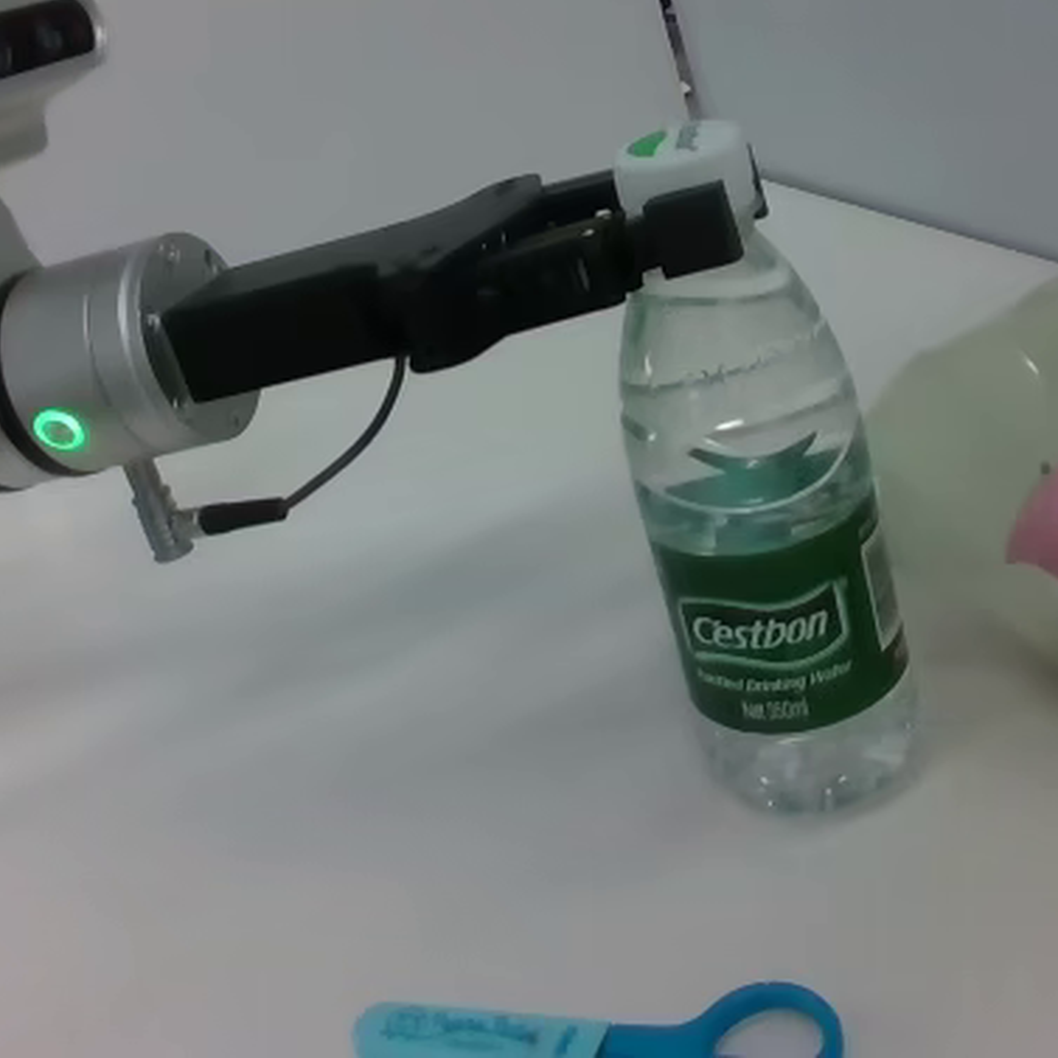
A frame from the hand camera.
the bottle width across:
5.6 centimetres
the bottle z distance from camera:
39.7 centimetres
